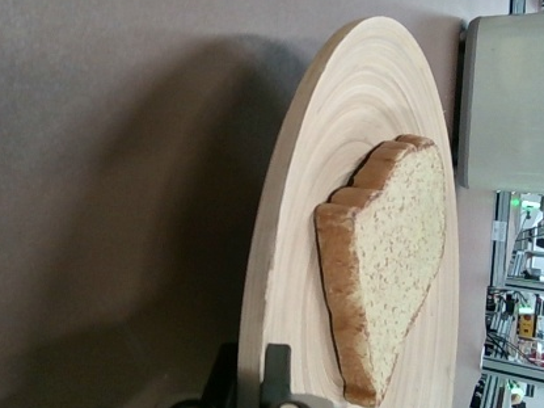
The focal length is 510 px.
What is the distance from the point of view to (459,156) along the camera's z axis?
28.79 inches

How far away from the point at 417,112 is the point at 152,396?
0.203 meters

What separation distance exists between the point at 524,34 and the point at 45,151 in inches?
26.79

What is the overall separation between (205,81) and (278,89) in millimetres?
63

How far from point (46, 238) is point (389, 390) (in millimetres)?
211

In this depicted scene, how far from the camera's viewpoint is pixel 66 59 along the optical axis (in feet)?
0.489

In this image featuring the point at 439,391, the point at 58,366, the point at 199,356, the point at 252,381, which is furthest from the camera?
the point at 439,391

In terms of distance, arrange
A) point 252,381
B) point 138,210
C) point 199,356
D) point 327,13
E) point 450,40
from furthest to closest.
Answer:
point 450,40 > point 327,13 > point 199,356 > point 138,210 > point 252,381

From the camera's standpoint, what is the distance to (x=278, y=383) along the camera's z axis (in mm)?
136

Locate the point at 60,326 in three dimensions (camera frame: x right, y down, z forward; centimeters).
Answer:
(-6.4, 3.7, 15.6)

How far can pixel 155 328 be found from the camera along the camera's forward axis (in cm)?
19.1

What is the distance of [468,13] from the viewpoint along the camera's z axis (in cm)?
75.0

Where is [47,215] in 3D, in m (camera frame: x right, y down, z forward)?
(-0.065, 0.003, 0.148)

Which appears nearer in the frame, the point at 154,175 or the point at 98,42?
the point at 98,42

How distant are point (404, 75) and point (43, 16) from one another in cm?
17.6

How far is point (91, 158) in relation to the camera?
0.160 m

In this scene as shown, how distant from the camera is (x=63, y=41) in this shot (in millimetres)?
148

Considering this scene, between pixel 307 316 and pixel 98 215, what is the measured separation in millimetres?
91

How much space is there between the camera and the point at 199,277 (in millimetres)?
213

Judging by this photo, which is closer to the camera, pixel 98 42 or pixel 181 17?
pixel 98 42

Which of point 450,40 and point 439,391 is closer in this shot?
point 439,391

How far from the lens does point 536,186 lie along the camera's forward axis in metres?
0.682

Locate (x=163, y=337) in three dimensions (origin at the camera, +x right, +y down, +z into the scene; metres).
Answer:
(-0.042, 0.051, 0.196)
